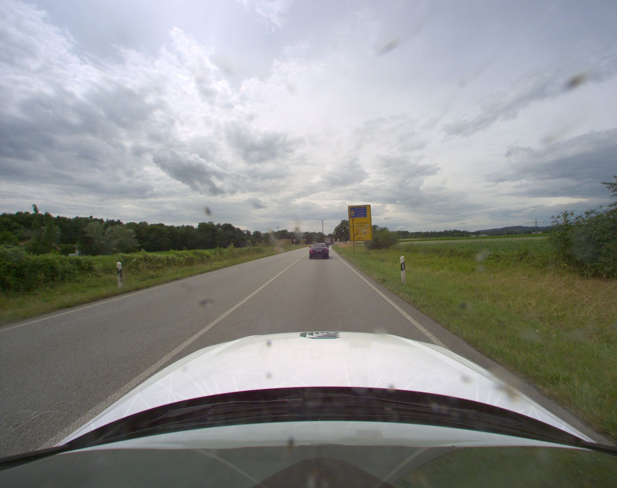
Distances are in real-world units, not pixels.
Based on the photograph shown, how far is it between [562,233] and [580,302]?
5.73m

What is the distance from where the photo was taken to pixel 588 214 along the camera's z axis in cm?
885

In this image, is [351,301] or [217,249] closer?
[351,301]

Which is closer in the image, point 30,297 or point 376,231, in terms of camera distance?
point 30,297

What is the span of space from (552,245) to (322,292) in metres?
9.46

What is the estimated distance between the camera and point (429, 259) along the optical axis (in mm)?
17046

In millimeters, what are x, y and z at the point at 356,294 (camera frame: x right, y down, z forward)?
(1417, 1448, 6986)

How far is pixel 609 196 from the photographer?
760 centimetres

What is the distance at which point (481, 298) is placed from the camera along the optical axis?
6.99 meters

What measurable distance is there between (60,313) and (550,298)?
1198 centimetres

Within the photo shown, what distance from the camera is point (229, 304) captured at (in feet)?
20.3

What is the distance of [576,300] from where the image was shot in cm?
602

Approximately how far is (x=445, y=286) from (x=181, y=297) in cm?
842

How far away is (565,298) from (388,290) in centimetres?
419

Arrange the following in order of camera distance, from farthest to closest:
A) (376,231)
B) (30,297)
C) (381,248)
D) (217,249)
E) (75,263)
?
1. (376,231)
2. (381,248)
3. (217,249)
4. (75,263)
5. (30,297)

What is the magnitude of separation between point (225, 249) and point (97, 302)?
2496 centimetres

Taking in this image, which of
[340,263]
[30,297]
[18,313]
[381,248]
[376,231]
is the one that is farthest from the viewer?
[376,231]

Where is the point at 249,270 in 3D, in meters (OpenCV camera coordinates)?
(-3.44, 1.51, 14.37)

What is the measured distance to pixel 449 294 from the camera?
682 centimetres

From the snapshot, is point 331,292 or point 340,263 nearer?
point 331,292

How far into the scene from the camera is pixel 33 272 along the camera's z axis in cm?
944

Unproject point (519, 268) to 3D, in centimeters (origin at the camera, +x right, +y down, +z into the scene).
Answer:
(1001, 112, 1110)

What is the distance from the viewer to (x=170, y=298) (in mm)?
7126
